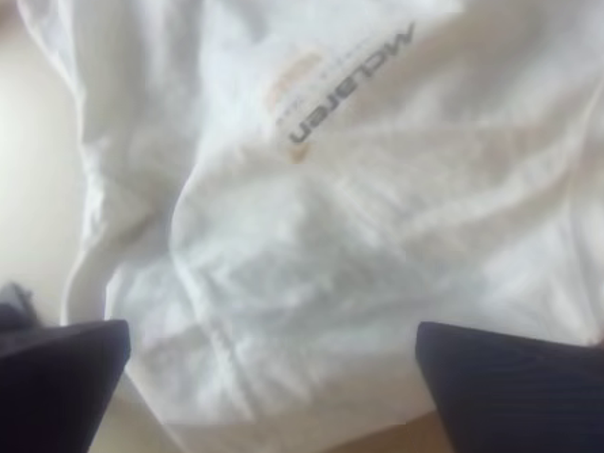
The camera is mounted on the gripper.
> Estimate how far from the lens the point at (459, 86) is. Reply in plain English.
About 191 millimetres from the camera.
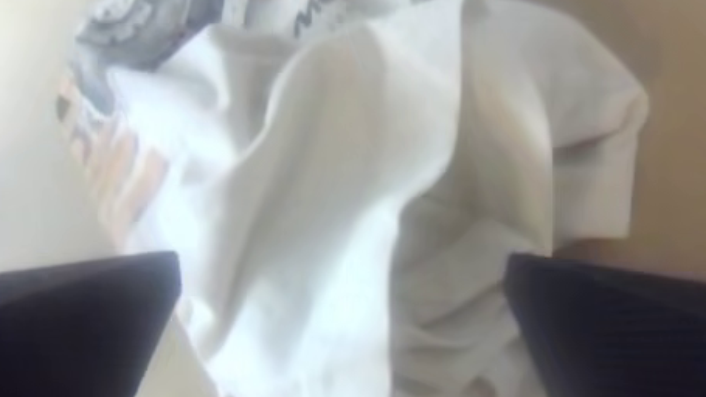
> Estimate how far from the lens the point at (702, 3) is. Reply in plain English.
About 241 millimetres from the camera.
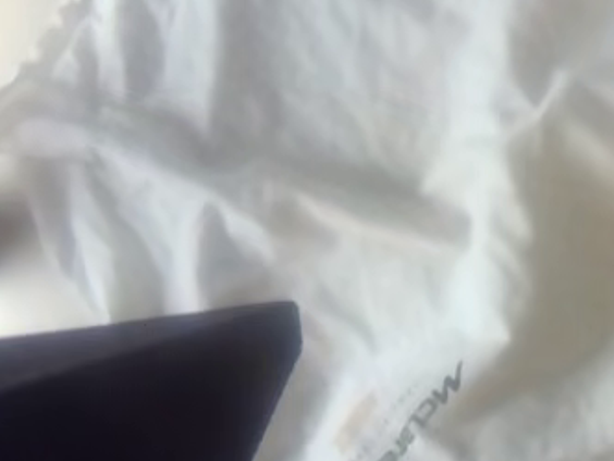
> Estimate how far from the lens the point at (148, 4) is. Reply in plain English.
About 416 millimetres from the camera.
